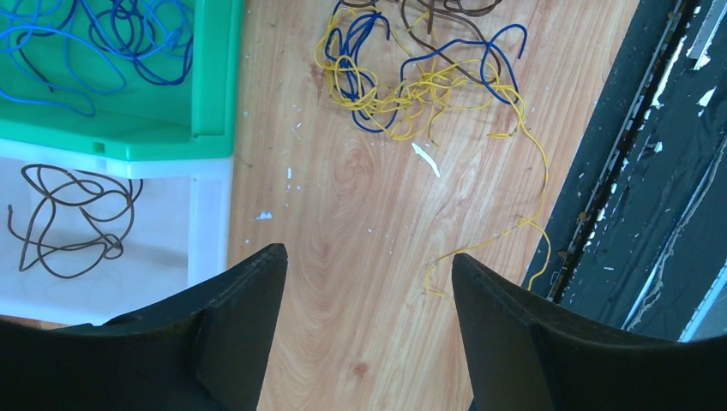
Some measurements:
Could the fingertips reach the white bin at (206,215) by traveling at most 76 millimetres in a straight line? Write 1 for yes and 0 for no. 0
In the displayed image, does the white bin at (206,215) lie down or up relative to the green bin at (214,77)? Down
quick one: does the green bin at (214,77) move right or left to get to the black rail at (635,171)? Right
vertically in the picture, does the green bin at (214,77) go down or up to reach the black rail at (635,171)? Down
